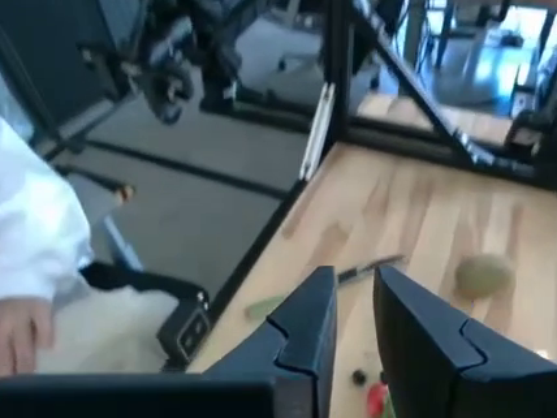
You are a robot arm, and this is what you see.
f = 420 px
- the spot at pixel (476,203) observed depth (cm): 60.5
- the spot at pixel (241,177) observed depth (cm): 205.7
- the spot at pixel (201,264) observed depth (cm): 167.8
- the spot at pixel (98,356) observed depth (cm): 56.3
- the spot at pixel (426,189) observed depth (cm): 63.8
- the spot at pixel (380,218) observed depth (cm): 60.2
